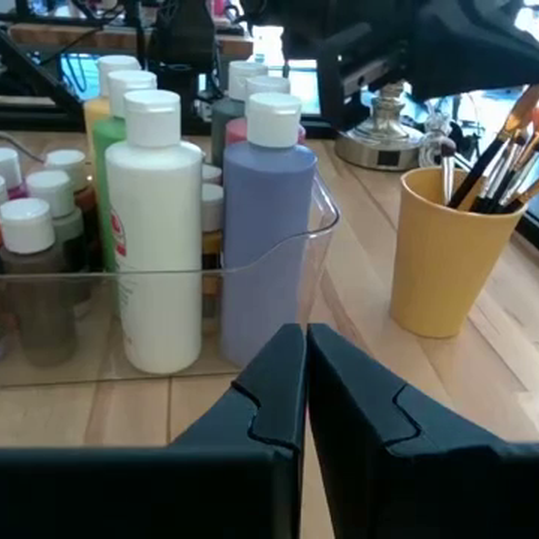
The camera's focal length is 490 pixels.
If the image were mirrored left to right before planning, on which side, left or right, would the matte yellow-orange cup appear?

left

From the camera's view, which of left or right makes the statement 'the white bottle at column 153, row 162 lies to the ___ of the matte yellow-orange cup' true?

left

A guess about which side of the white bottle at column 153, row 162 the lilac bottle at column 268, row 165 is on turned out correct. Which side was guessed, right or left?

right

